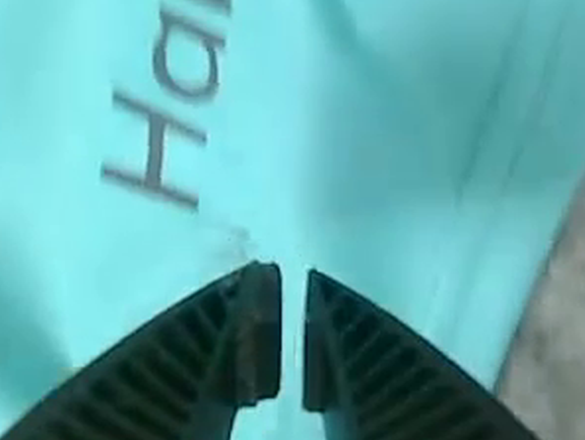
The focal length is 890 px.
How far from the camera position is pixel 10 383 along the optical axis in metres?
0.170

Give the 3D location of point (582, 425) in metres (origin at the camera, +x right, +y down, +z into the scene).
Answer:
(0.059, 0.042, 0.182)

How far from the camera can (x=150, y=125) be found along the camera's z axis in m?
0.152

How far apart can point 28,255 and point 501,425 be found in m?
0.096

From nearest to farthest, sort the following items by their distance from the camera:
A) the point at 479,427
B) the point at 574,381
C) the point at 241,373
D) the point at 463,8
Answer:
the point at 479,427 < the point at 241,373 < the point at 463,8 < the point at 574,381

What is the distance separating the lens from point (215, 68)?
153mm

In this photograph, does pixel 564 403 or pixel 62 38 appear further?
pixel 564 403

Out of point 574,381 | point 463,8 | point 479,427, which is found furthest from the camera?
point 574,381

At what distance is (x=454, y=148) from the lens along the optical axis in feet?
0.515

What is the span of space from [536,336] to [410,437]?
83 mm

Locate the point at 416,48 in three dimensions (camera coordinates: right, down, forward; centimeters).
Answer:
(2.1, -2.9, 14.9)

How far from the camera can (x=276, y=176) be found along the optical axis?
154mm

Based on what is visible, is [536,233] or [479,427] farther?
[536,233]

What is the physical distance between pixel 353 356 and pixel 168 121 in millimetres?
58

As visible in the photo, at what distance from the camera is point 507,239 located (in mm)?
164

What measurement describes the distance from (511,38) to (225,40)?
4.9cm

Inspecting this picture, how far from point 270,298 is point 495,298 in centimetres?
6.0

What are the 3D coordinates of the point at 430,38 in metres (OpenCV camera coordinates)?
(0.023, -0.031, 0.148)

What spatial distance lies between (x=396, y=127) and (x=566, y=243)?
4.0cm

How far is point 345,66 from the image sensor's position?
15.0 centimetres

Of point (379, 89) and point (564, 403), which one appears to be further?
point (564, 403)

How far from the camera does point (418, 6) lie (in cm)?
14.6

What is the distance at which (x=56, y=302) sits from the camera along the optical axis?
6.51 inches
